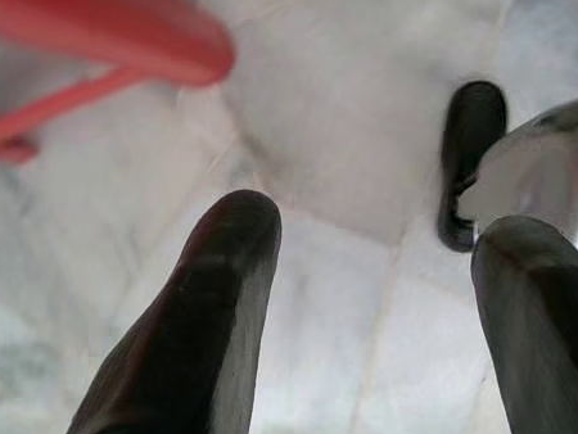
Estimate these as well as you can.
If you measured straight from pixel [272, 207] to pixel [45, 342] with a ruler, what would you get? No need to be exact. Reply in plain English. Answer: As the crow flies, pixel [272, 207] to pixel [45, 342] is 748 millimetres.
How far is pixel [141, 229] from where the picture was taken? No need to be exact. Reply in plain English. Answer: The range from the camera to pixel [141, 229] is 687 millimetres.
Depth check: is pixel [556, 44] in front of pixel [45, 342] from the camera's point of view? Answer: yes
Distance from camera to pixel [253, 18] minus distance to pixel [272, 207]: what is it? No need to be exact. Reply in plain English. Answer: Pixel [253, 18] is more remote from the camera than pixel [272, 207] by 510 millimetres.
